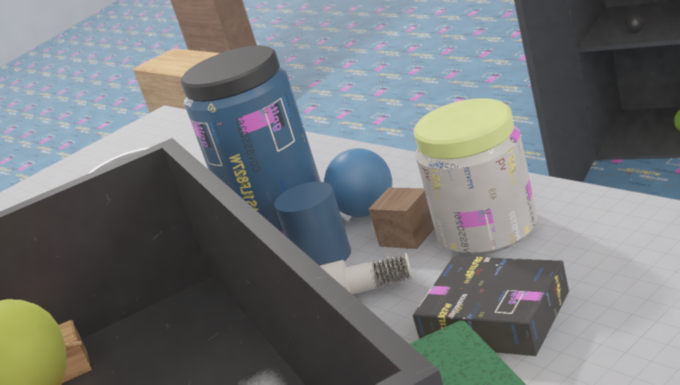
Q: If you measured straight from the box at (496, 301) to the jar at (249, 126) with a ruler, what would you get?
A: 25.3 cm
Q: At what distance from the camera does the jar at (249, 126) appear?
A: 75.4 cm
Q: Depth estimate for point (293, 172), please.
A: 78.2 cm
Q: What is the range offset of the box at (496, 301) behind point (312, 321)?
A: 8.1 cm
